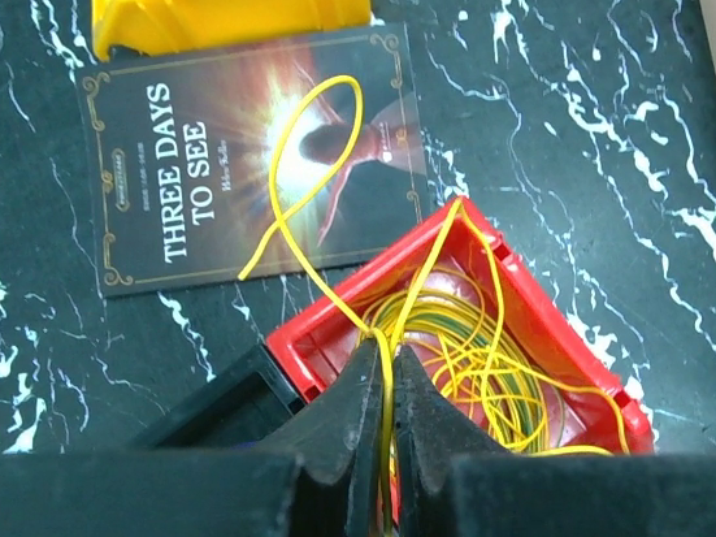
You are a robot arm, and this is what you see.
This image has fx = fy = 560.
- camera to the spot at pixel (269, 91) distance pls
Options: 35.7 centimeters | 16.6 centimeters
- 35.7 centimeters
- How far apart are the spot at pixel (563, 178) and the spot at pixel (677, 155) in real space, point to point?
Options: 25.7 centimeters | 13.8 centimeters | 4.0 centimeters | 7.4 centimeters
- 7.4 centimeters
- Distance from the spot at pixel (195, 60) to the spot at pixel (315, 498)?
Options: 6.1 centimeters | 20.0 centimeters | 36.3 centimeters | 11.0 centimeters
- 36.3 centimeters
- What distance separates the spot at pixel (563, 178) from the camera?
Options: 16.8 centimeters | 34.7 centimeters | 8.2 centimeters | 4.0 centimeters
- 34.7 centimeters
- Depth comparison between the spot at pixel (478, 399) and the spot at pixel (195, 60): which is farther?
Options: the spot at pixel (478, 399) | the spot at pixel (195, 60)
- the spot at pixel (195, 60)
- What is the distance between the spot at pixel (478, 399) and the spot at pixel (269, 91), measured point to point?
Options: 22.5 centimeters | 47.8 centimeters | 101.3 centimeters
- 22.5 centimeters
